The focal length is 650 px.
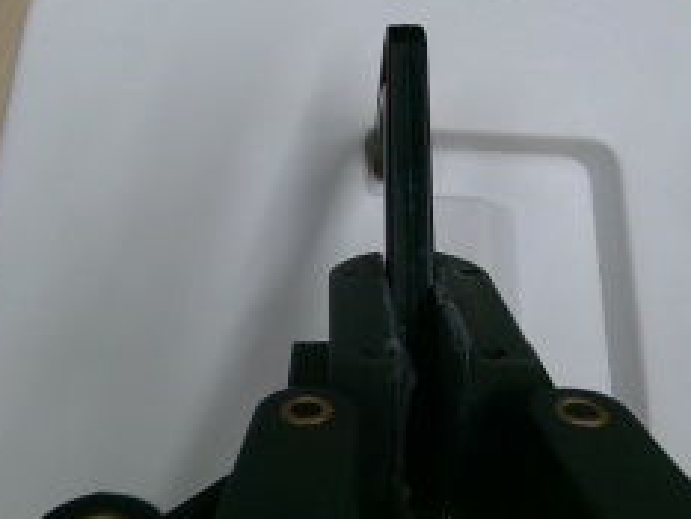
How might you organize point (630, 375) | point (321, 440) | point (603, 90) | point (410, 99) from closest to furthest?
point (321, 440) → point (410, 99) → point (630, 375) → point (603, 90)

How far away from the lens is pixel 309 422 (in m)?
0.069

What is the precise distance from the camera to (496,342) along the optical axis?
0.262ft

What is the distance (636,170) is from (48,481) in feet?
0.431

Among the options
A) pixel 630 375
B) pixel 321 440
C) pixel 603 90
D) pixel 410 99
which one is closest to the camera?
pixel 321 440

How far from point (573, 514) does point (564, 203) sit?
95 mm

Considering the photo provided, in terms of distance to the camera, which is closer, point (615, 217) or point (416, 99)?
point (416, 99)

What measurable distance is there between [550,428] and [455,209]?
7.4 cm

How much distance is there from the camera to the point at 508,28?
0.500 ft

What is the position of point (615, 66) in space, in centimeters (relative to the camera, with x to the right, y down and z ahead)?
(6.3, -4.5, 15.1)

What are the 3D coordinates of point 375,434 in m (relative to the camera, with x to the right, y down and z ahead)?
(0.004, 0.021, 0.076)

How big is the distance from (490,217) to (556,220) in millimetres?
16

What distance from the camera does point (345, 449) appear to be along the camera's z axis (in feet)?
0.213

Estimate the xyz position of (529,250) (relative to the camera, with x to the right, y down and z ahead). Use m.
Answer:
(0.039, -0.002, 0.137)

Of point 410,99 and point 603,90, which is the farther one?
point 603,90

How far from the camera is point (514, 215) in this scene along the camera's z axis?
0.457 ft

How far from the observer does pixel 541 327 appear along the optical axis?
131 mm

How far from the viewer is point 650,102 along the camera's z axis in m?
0.149

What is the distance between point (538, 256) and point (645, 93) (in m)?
0.049

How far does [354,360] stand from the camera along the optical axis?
7.6cm

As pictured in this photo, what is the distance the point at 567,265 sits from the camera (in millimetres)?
137
